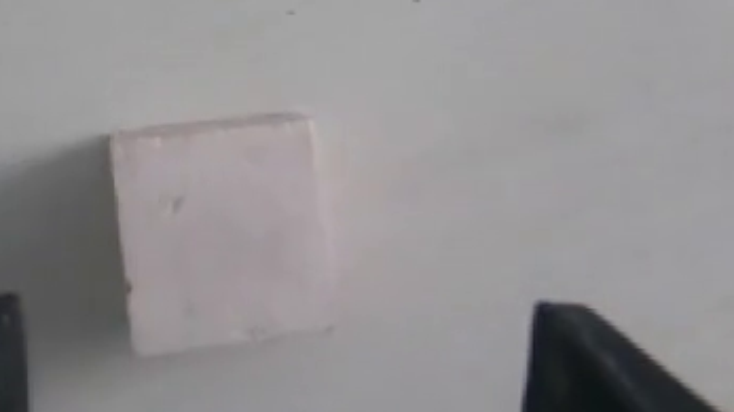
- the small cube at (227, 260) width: 38 millimeters.
